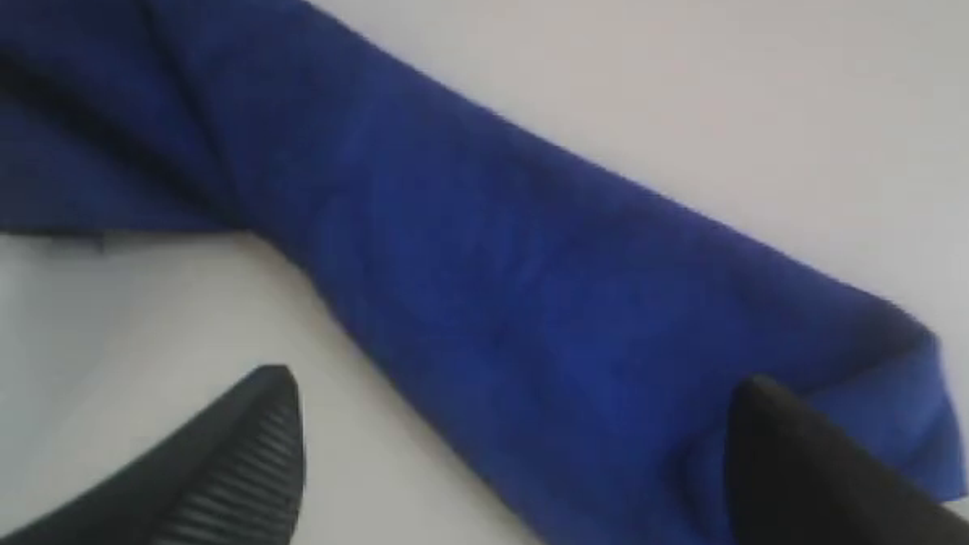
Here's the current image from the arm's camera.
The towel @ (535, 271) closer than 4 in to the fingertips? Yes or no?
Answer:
no
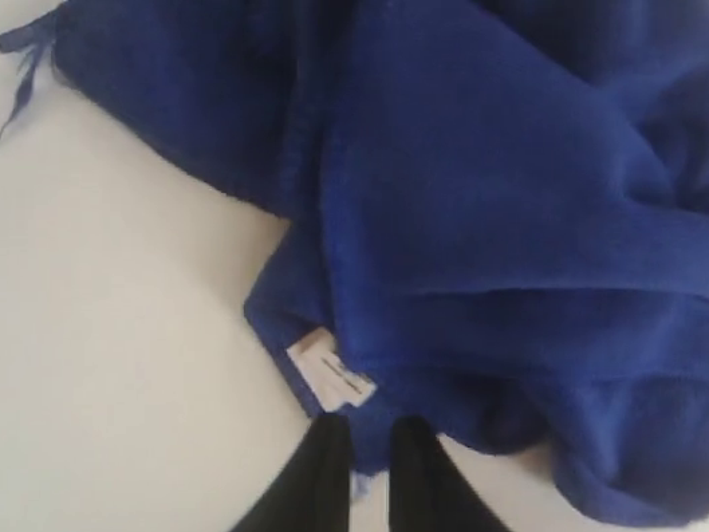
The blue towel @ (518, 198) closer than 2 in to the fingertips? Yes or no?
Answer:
no
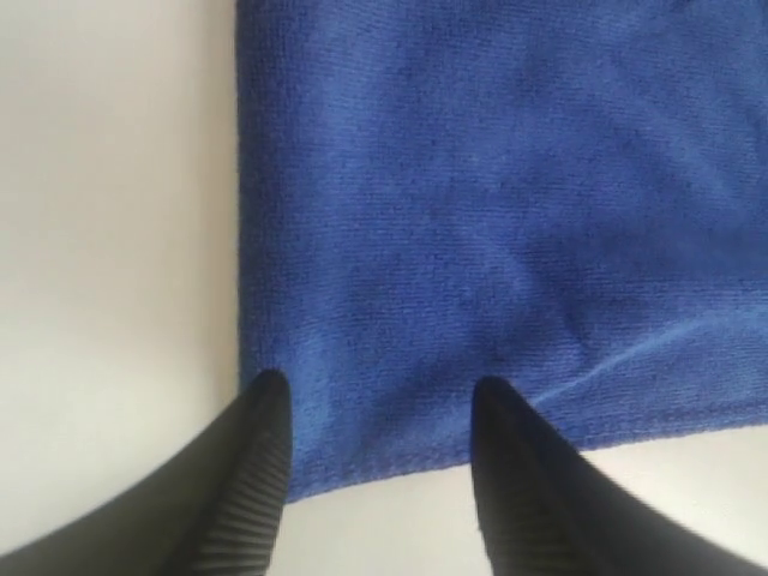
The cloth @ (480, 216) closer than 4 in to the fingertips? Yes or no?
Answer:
yes
